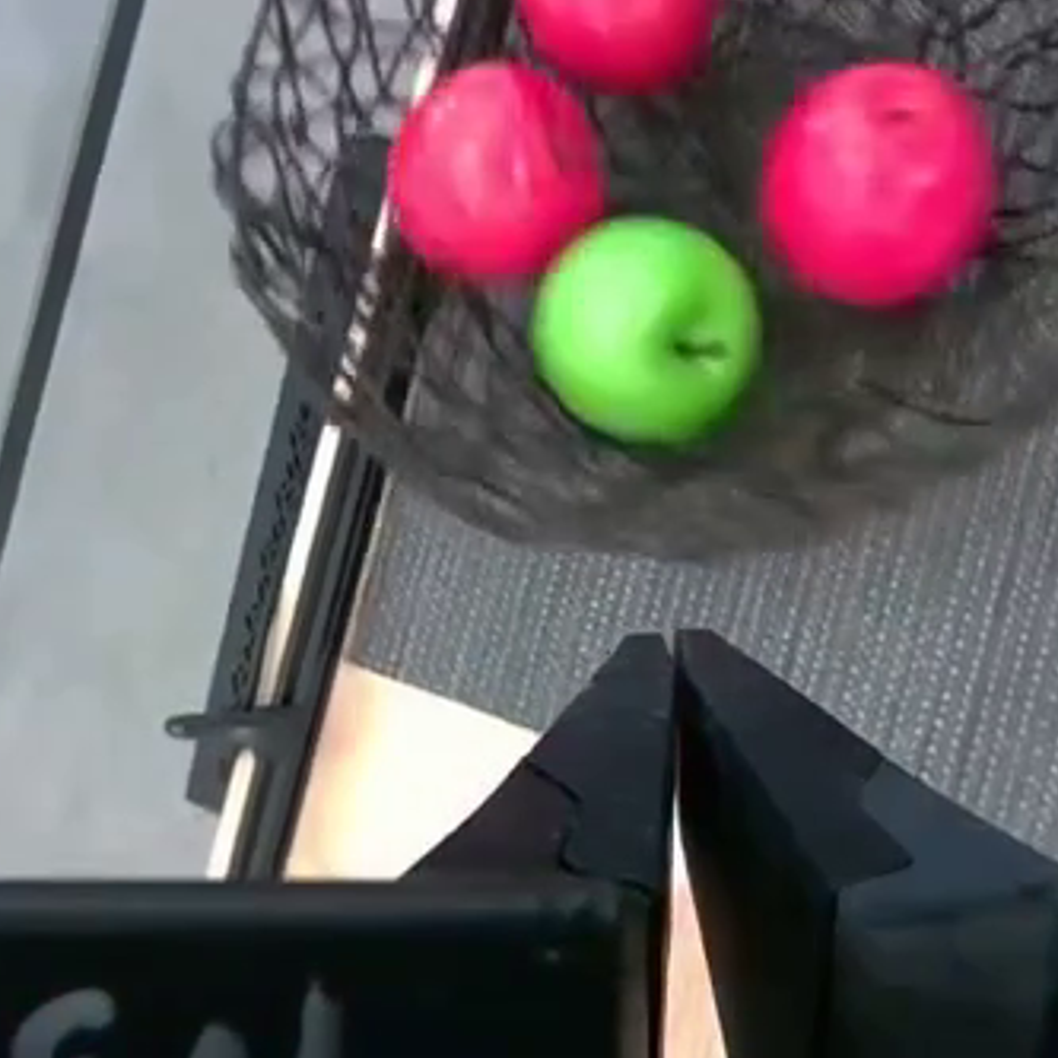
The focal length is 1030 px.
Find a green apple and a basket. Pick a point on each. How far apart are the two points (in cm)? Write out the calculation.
Green apple: at (646, 328), depth ≈ 38.4 cm
Basket: at (894, 395), depth ≈ 41.7 cm
Offset across the image ≈ 10.5 cm
Depth offset = 41.7 − 38.4 = 3.3 cm
Straight-line distance = √(offset across the image² + depth offset²) = √(10.5² + 3.3²) = 11.0 cm
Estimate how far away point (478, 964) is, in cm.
3.6
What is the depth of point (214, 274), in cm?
181.4
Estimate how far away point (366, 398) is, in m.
0.489
